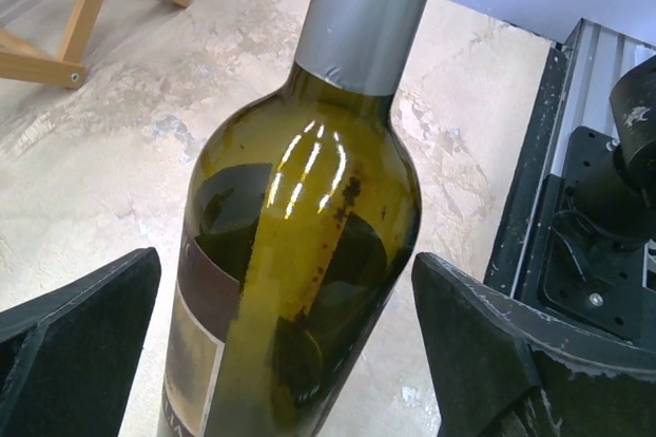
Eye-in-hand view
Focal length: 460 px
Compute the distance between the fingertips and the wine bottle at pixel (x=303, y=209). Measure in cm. 4.0 cm
